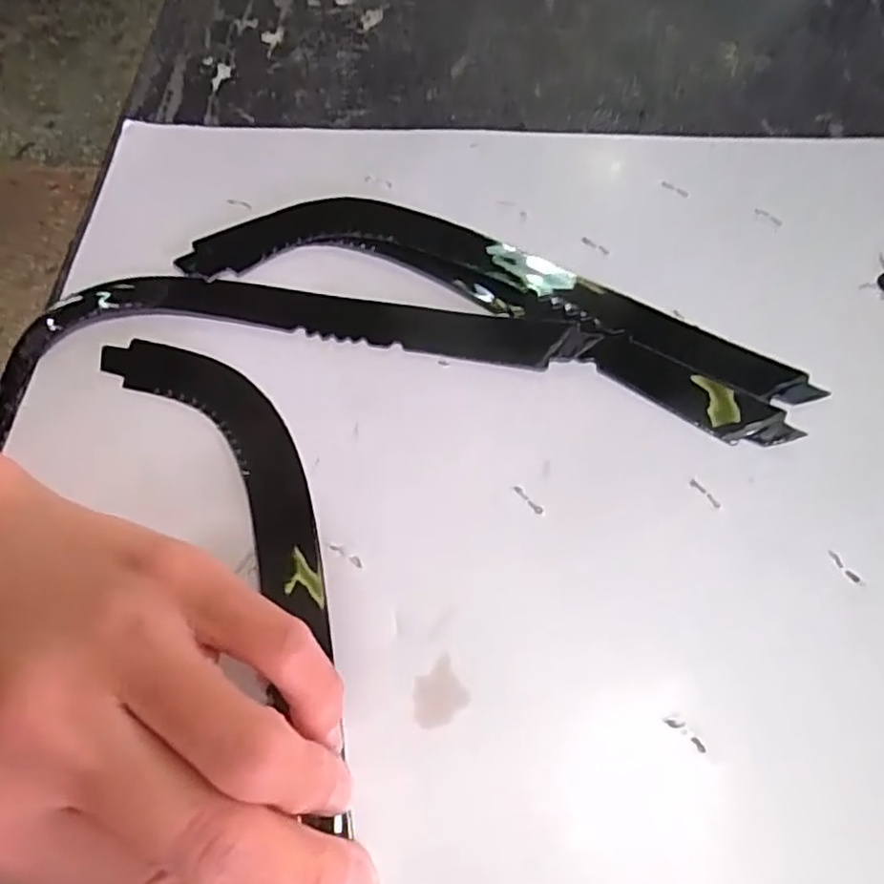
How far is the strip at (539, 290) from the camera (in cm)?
23.0
